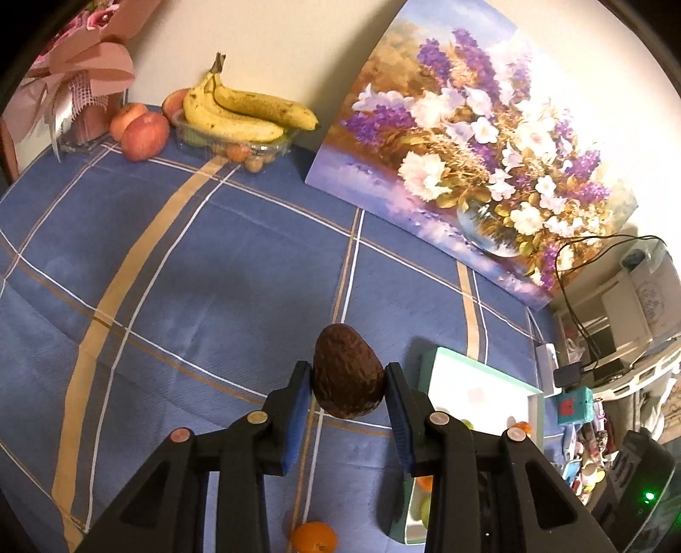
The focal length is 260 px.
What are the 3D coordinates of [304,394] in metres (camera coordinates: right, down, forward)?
(-0.015, 0.036, 0.093)

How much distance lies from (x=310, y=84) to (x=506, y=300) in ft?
1.73

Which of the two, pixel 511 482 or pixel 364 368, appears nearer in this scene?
pixel 511 482

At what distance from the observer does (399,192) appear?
0.35m

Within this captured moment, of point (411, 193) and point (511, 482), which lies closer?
point (511, 482)

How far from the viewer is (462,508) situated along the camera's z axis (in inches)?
1.54

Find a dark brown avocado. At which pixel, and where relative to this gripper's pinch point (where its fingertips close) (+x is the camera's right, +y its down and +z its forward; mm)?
(346, 376), offset (1, -4, -30)

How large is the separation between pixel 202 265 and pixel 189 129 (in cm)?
21.2

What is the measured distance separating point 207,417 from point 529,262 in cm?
55.5

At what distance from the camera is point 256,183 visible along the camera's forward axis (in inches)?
12.36

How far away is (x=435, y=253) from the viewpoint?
0.41m

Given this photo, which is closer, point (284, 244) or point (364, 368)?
point (364, 368)

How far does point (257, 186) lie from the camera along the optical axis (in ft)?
1.02

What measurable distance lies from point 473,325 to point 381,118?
1.057ft

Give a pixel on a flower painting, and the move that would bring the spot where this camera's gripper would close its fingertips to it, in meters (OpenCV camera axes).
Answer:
(468, 144), offset (0.171, -0.248, 0.154)

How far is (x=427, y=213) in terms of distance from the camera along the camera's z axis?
0.37 metres

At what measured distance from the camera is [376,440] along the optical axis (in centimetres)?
23.4

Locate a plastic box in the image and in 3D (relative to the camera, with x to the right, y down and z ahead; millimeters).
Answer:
[204, 142], at (-201, -225, 286)

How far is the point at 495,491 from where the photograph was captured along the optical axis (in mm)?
51

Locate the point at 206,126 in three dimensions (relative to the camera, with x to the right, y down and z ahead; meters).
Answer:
(-0.181, -0.227, 0.253)
